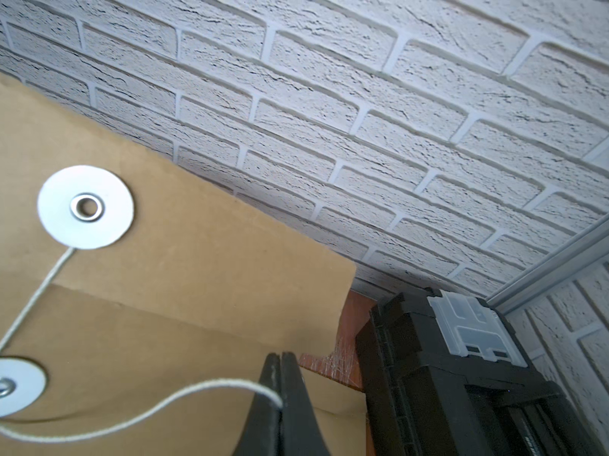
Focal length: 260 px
**Question:** Which is closer to the camera if you compare the surface at (96, 262) and the surface at (313, 115)?
**Answer:** The surface at (96, 262) is the nearer one.

**Question:** Please give distance of the surface at (452, 128) from the surface at (176, 202). (in centimetres)
**Answer:** 40.8 centimetres or so.

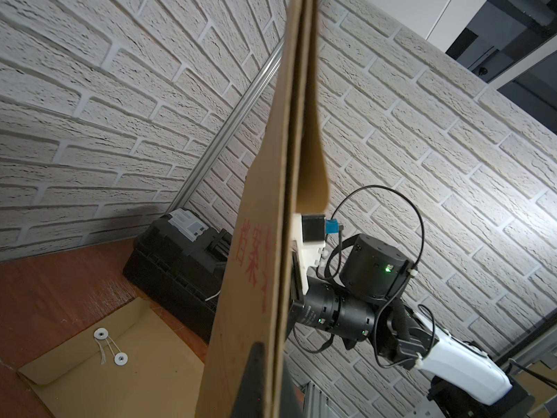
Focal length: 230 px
**Question:** Which is closer to the camera if you compare the surface at (45, 270) and the surface at (5, 311)?
**Answer:** The surface at (5, 311) is the nearer one.

**Question:** Please give distance of the surface at (527, 251) from the surface at (14, 157). (in centimetres)
**Answer:** 111.6 centimetres or so.

